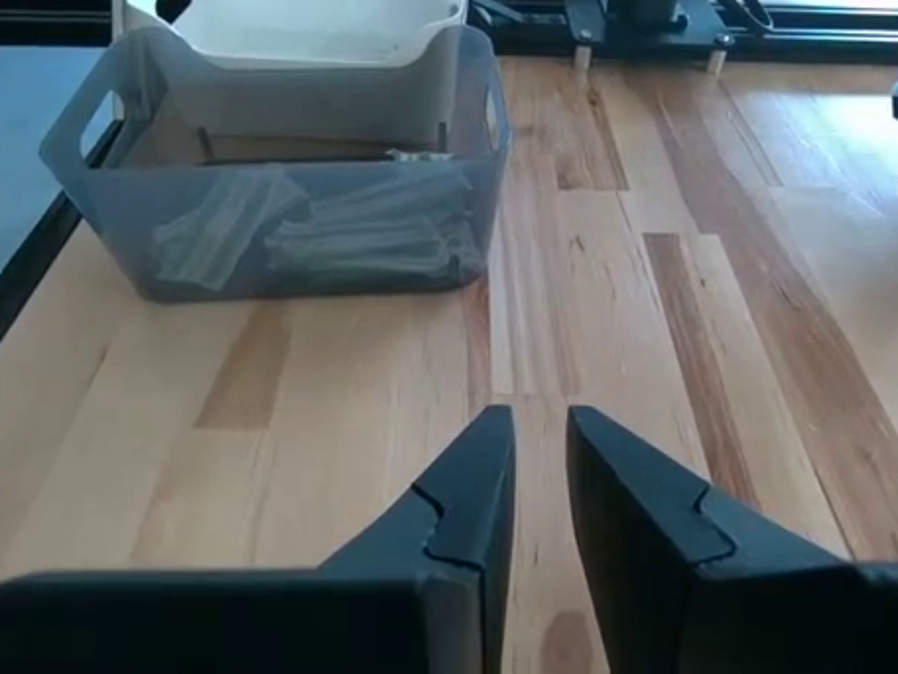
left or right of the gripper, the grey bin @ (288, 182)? Left.
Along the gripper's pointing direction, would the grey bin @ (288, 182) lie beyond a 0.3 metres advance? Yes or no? No.
